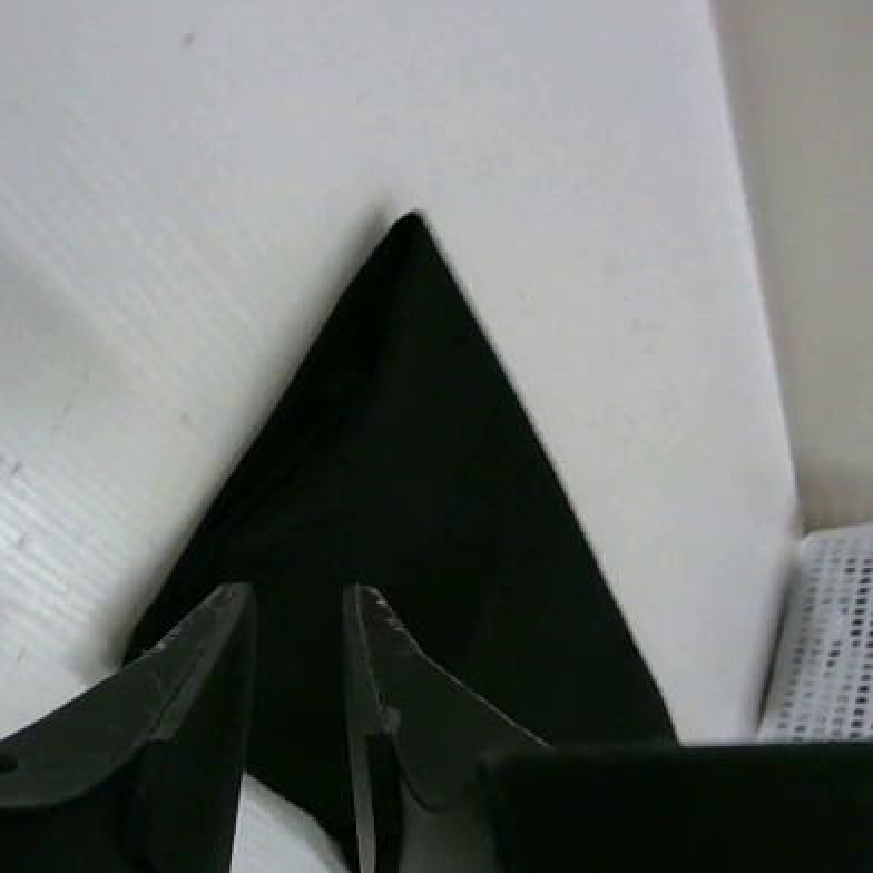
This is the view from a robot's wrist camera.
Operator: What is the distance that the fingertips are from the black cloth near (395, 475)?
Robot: That's about 5.2 inches.
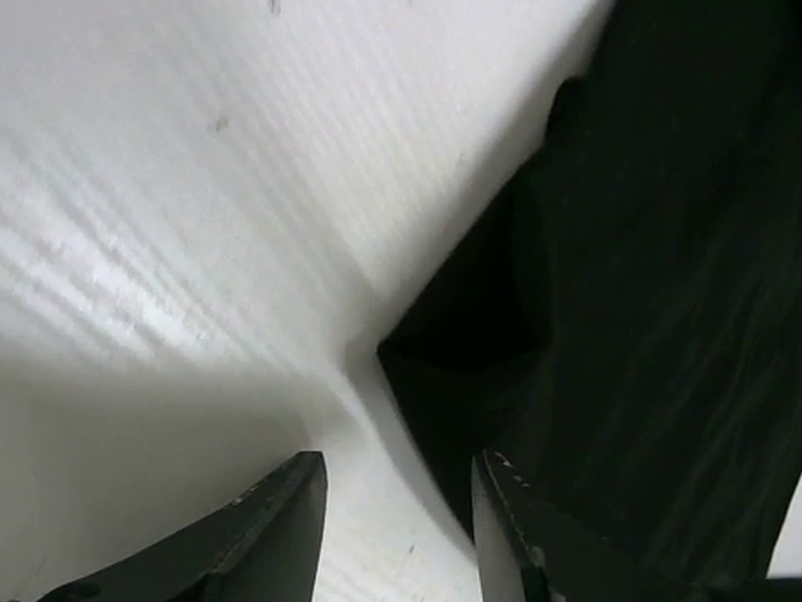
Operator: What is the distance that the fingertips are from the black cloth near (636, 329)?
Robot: That's about 5.4 inches.
